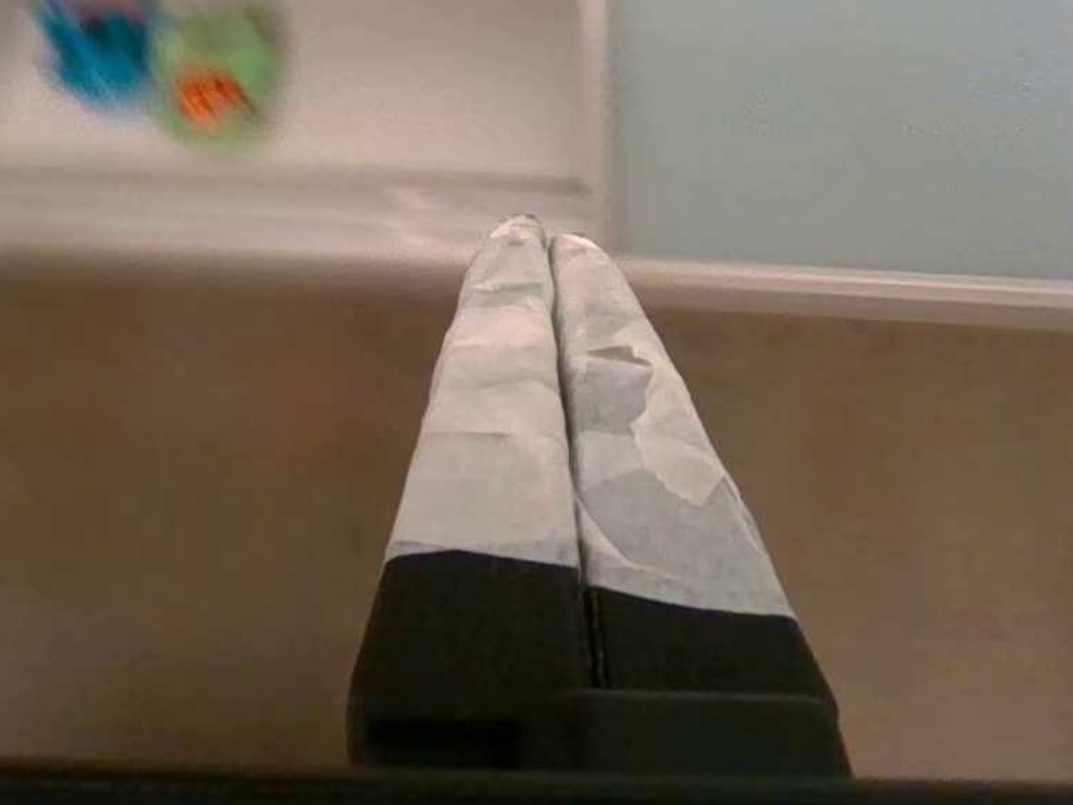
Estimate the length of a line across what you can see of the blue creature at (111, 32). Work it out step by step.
Real size ≈ 13.0 cm
Endpoints: (51, 47), (165, 20)
Size in pixels = √((165 - 51)² + (47 - 20)²) = 117 px
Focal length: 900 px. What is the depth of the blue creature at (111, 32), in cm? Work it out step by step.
Distance = focal length × real size / size in pixels = 900 × 13.0 / 117 = 100.0 cm
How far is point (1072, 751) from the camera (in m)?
0.793
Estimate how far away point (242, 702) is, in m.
0.884
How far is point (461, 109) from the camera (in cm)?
100.2
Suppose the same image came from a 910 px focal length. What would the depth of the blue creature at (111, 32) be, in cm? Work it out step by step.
Distance = focal length × real size / size in pixels = 910 × 13.0 / 117 = 101.1 cm
